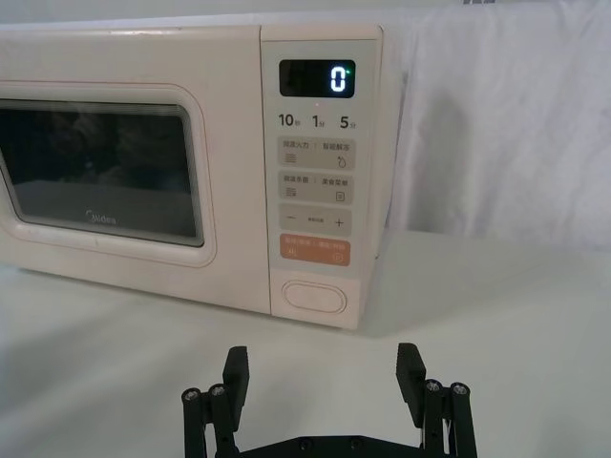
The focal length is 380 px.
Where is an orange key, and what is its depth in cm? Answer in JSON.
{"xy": [315, 250], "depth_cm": 30.8}
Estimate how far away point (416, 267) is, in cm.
45.7
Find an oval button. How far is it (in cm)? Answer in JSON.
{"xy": [315, 297], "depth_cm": 32.7}
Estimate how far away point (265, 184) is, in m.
0.296
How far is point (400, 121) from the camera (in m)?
0.581
